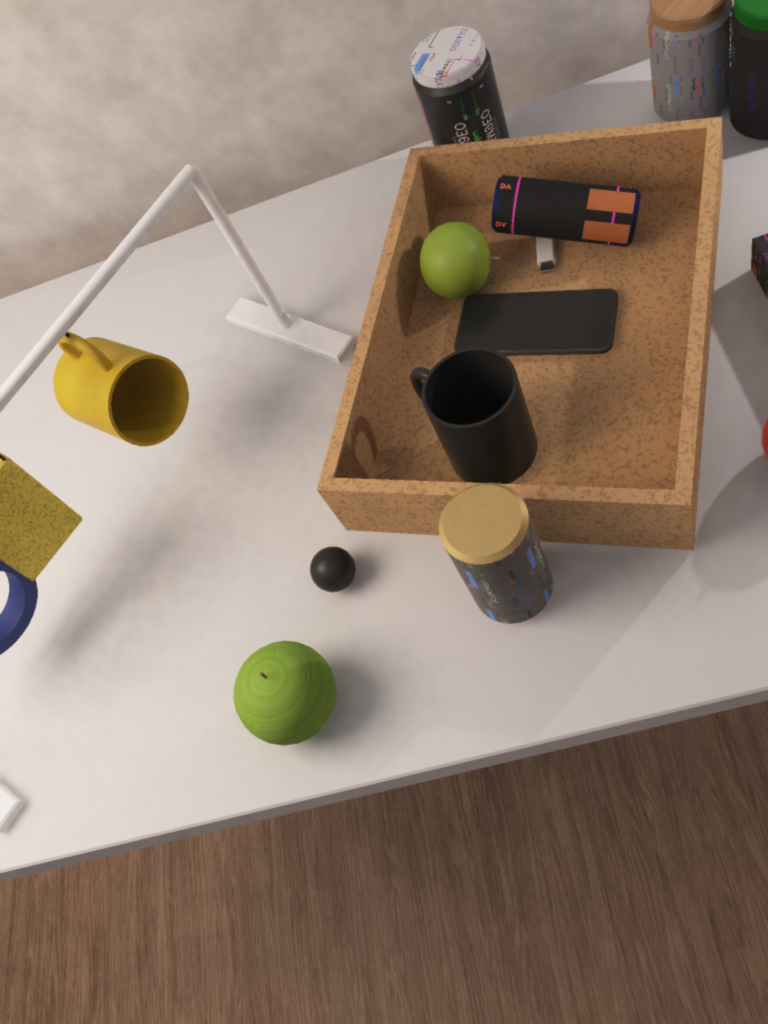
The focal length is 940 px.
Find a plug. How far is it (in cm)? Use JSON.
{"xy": [545, 254], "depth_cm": 91.8}
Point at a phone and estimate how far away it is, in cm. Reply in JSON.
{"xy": [539, 322], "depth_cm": 88.1}
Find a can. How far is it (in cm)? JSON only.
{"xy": [565, 210], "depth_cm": 86.9}
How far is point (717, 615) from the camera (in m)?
0.710
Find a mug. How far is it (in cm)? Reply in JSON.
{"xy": [135, 395], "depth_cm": 87.8}
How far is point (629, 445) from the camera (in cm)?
79.9
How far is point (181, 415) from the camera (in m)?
0.829
